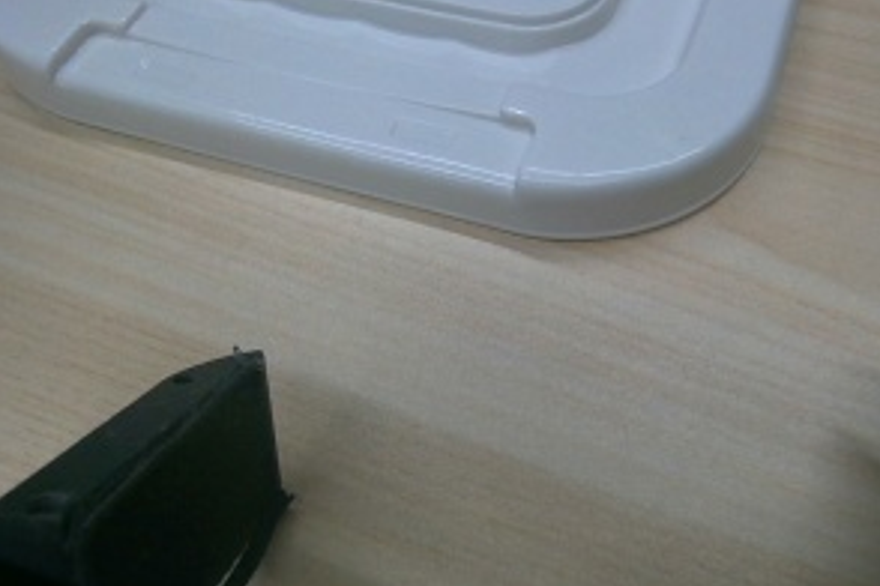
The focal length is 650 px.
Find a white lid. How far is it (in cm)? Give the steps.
Position in the image: (393, 76)
Opposite edges: (40, 106), (764, 106)
Span in pixels = 764 - 40 = 724 px
Real span ≈ 14.0 cm
Distance = focal length * real span / span in pixels = 650 * 14.0 / 724 = 12.6 cm
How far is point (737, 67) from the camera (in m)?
0.120
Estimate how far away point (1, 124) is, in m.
0.132
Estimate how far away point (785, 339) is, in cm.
10.8
